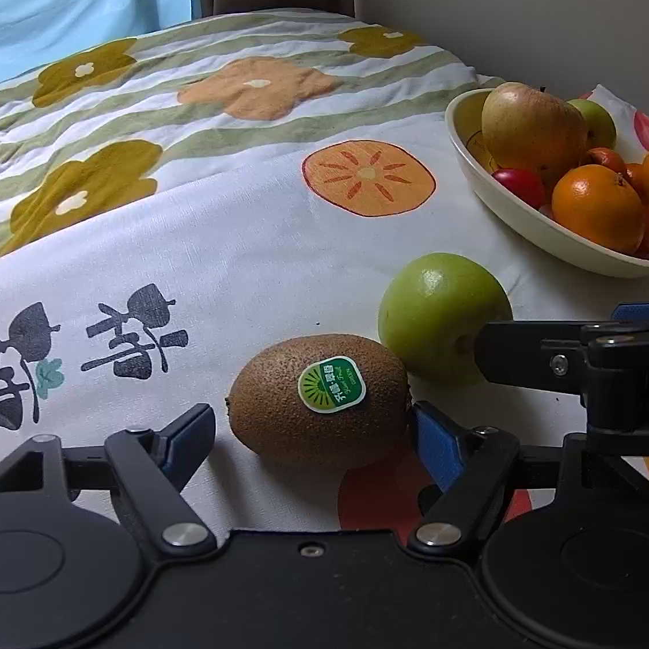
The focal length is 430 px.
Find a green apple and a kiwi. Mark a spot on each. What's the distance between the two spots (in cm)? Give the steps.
Green apple: pixel (436, 305), depth ≈ 14.8 cm
Kiwi: pixel (343, 432), depth ≈ 13.4 cm
Gap in the image plane ≈ 5.3 cm
Depth gap = 14.8 − 13.4 = 1.4 cm
Distance = √(gap in the image plane² + depth gap²) = √(5.3² + 1.4²) = 5.5 cm
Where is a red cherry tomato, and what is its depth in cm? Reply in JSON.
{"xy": [522, 183], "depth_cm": 22.4}
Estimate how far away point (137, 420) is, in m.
0.165
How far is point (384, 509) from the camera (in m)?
0.148
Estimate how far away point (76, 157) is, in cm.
58.3
